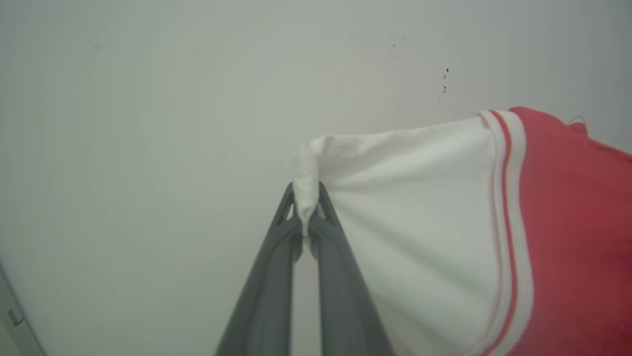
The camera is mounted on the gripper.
Prompt: Please give distance of the surface at column 302, row 74 from the surface at column 299, row 87. Answer in centimetres.
Response: 2.1 cm

Prompt: Range to the surface at column 299, row 87 in centimetres?
Response: 37.9 cm

Prompt: How far does the camera sit from the surface at column 302, row 74 in centimetres?
Response: 37.7 cm

